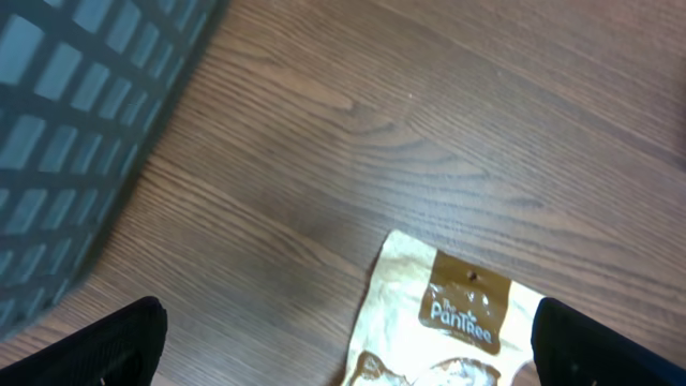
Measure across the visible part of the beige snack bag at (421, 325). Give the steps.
Physical span ~ 14.6 cm
Opposite edges: (364, 305), (527, 362)
Span in the image = sqrt((527 - 364)**2 + (362 - 305)**2) = 173 px
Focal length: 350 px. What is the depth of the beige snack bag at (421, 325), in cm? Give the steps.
Depth = focal length * physical span / span in the image = 350 * 14.6 / 173 = 29.5 cm
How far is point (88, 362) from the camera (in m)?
0.07
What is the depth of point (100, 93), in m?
0.19
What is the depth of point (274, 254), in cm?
29.7
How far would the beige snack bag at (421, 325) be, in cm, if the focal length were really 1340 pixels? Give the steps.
Depth = focal length * physical span / span in the image = 1340 * 14.6 / 173 = 113.1 cm
